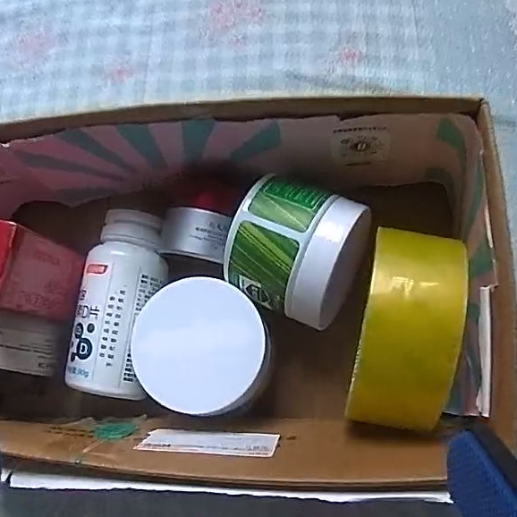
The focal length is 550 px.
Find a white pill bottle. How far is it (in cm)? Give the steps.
Position in the image: (116, 306)
Opposite edges: (102, 396), (137, 210)
Apparent size = √((137 − 102)² + (396 − 210)²) = 189 px
True size ≈ 10.6 cm
Depth = focal length × true size ÷ apparent size = 550 × 10.6 ÷ 189 = 30.8 cm
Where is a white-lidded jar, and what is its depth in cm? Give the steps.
Position in the image: (201, 347)
Opposite edges: (130, 347), (272, 347)
Apparent size = 272 − 130 = 142 px
True size ≈ 7.2 cm
Depth = focal length × true size ÷ apparent size = 550 × 7.2 ÷ 142 = 27.9 cm
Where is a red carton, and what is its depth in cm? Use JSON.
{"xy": [7, 267], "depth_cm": 25.4}
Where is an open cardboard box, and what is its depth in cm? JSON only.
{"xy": [504, 292], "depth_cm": 20.5}
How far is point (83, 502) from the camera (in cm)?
32.3
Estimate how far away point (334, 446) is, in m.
0.241
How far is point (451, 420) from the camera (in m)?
0.239
